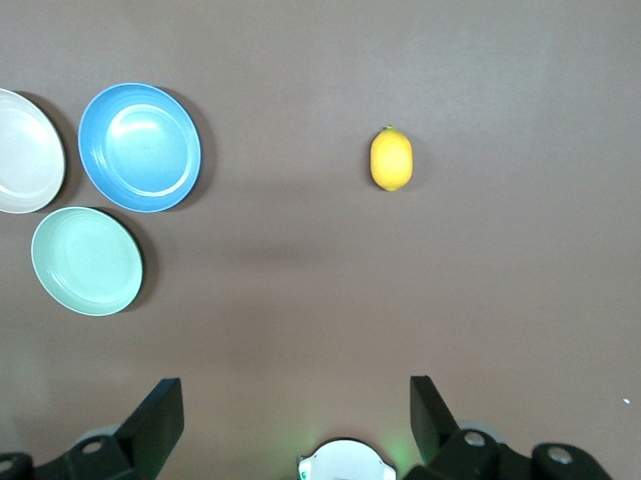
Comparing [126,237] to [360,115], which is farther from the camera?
[126,237]

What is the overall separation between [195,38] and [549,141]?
54.2cm

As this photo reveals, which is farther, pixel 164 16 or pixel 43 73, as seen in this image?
pixel 43 73

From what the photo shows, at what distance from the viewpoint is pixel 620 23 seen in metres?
0.516

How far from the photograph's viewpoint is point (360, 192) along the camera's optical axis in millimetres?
606

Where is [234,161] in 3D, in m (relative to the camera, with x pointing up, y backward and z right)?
(0.127, -0.611, -0.139)

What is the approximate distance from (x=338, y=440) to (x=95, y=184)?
0.621 m

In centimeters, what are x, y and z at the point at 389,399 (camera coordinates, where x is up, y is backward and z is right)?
(-28.5, -69.5, 11.9)

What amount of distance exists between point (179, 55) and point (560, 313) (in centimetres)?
72.3

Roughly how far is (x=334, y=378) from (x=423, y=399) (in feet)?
1.960

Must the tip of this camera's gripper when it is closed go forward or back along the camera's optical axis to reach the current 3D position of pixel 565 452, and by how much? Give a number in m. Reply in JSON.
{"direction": "back", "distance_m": 0.069}

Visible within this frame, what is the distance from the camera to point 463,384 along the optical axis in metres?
0.675

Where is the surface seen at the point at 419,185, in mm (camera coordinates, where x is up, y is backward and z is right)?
(86, -595, 148)

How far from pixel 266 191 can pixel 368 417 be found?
0.448 m

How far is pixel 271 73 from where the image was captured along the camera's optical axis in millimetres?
573

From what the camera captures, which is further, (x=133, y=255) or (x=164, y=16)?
(x=133, y=255)

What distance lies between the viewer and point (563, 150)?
563mm

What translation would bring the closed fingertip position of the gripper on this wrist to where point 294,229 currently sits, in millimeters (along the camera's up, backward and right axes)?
(79, -467, -35)

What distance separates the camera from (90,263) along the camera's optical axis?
669 millimetres

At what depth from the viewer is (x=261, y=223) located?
63.3cm

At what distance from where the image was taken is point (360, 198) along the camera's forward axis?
60.9 centimetres

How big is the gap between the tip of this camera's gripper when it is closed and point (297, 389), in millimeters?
583

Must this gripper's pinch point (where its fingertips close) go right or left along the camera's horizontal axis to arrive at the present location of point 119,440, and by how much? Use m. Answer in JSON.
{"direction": "left", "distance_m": 0.048}

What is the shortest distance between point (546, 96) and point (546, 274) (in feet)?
0.886

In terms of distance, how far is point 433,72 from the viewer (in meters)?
0.552
